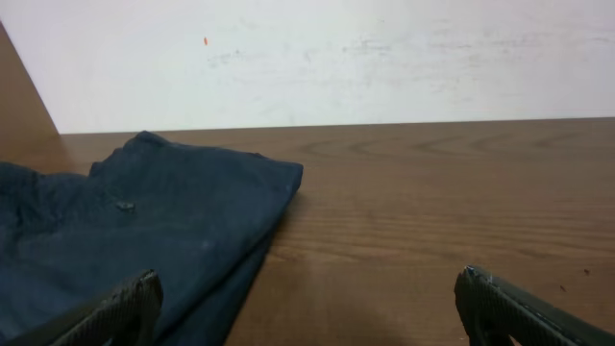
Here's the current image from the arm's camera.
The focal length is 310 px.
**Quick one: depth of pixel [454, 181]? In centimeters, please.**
It's about 43 centimeters away.

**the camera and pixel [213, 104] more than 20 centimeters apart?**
Yes

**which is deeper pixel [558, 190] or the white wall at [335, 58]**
The white wall at [335, 58].

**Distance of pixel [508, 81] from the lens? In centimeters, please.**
About 55 centimeters from the camera.

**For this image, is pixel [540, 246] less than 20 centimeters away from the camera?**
No

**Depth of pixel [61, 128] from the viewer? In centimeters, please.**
64 centimeters, roughly.

